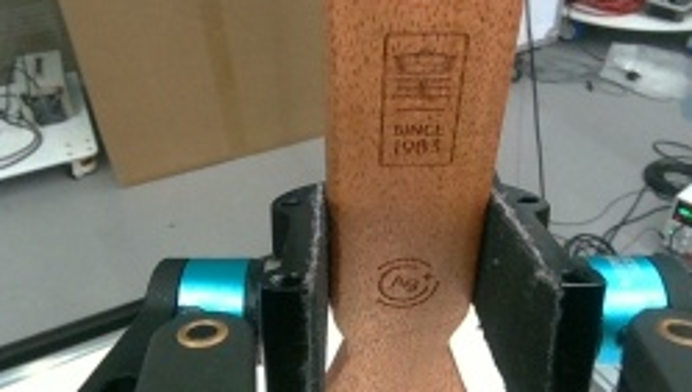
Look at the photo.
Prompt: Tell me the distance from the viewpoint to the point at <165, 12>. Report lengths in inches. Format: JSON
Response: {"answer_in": 63}

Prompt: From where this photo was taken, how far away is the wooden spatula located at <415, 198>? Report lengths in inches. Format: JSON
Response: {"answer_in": 4}

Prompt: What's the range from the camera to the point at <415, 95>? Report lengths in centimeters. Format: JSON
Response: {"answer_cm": 9}

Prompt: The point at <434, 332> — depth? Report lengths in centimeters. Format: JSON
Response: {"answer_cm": 10}

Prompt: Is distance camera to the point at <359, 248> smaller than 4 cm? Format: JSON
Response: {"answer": false}

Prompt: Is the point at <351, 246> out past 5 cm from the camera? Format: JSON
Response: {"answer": true}

